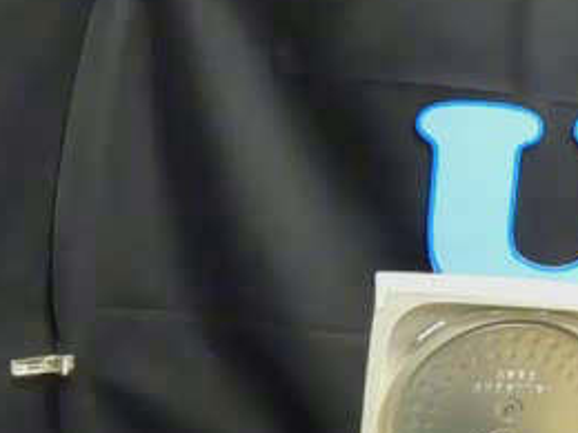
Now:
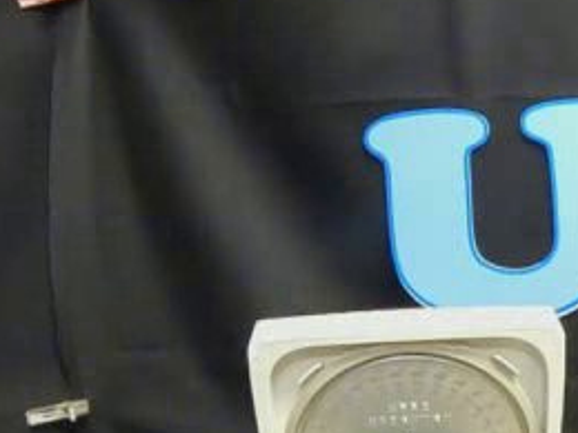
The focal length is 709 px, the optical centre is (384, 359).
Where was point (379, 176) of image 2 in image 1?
[425, 160]
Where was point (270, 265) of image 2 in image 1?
[294, 234]
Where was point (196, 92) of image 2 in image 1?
[244, 51]
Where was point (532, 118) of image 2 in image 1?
out of view
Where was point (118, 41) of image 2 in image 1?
out of view
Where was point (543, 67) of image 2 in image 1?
out of view
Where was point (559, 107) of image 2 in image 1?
out of view
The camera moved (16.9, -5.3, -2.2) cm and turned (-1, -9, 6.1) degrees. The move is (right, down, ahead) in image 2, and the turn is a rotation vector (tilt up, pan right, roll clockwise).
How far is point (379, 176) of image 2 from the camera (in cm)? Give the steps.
Match in image 1: (425, 160)
Lens distortion: too large to triangulate
Depth ~ 90.6 cm
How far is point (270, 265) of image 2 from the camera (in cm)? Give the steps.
Match in image 1: (294, 234)
Lens distortion: too large to triangulate
Depth ~ 96.8 cm
